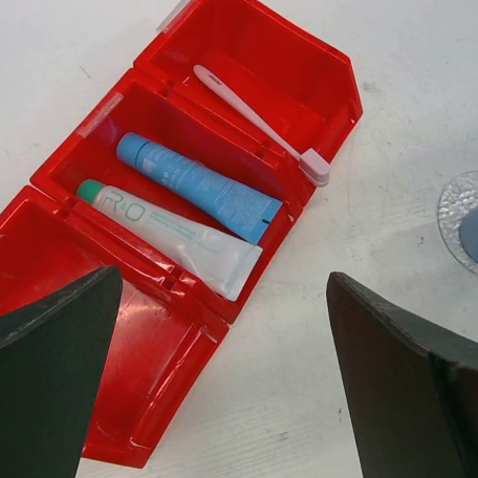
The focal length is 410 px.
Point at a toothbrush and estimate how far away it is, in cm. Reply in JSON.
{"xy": [313, 165], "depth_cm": 33.2}
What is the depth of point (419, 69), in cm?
46.0
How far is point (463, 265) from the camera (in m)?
0.403
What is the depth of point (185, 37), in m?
0.357
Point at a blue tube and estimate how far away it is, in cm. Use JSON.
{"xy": [243, 209], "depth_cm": 33.8}
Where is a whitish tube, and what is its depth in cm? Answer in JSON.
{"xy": [222, 259], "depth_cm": 32.1}
